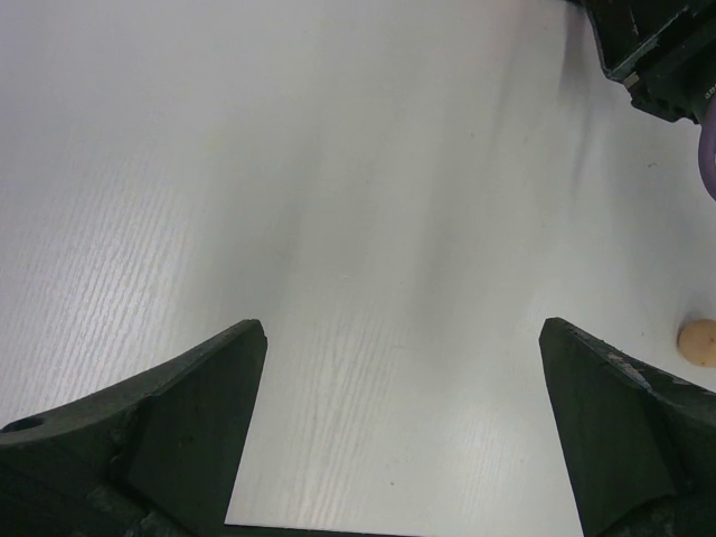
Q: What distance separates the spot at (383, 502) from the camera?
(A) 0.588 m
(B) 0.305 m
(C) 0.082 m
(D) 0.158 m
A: B
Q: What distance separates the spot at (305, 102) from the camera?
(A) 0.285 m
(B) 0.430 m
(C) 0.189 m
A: A
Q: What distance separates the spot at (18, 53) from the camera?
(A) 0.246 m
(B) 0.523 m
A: A
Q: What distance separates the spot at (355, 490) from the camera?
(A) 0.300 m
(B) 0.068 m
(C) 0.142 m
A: A
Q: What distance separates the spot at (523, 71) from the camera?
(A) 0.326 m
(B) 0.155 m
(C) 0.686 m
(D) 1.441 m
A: A
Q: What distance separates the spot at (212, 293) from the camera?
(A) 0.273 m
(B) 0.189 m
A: A
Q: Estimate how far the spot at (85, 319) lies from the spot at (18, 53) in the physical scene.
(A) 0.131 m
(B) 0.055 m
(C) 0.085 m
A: A
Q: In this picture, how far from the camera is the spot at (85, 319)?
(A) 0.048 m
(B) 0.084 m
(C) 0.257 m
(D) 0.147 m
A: C
